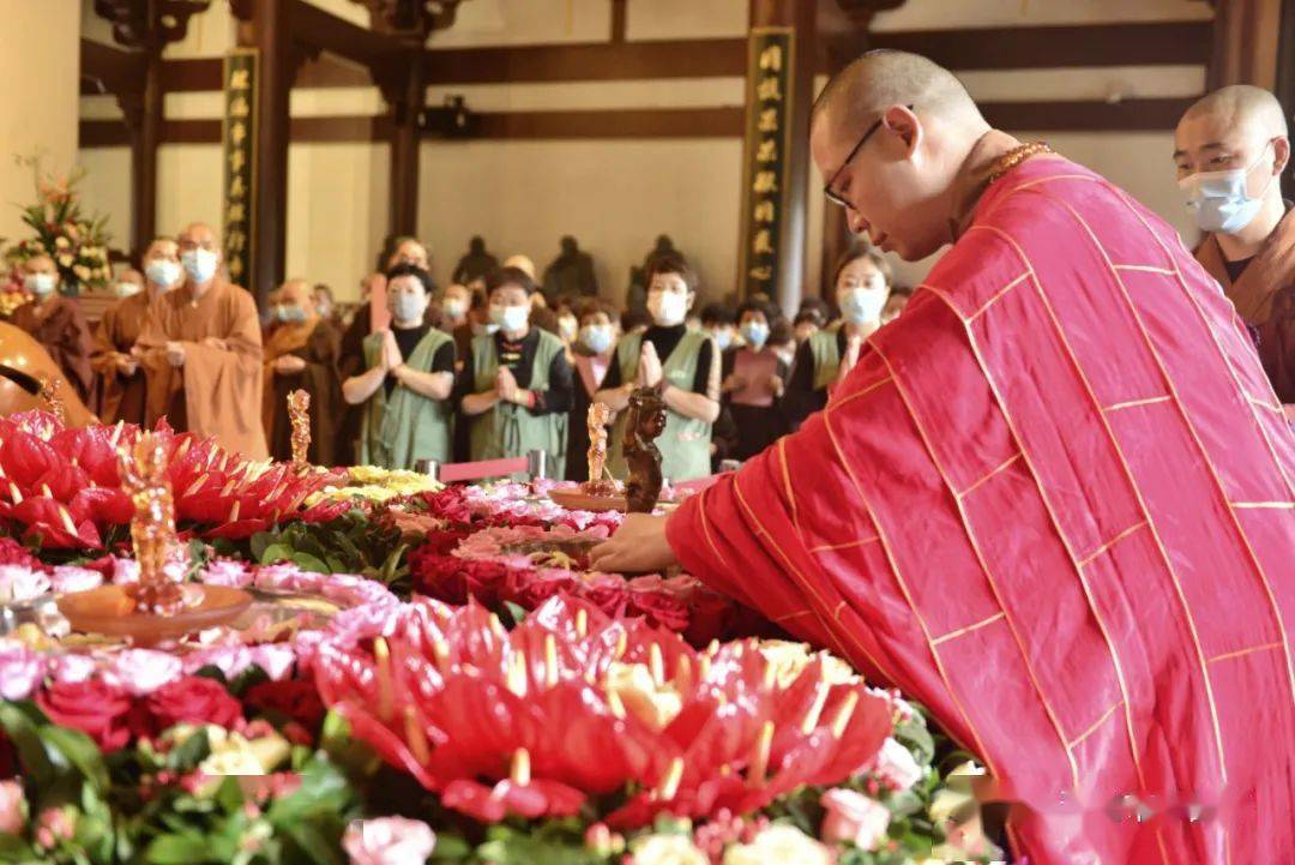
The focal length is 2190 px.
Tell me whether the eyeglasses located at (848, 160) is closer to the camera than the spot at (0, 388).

Yes

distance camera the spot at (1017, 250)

2.78 m

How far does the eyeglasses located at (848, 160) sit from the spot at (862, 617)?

0.69 m

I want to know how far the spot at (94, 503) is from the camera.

2.94 m

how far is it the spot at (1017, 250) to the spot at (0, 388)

1.92 m

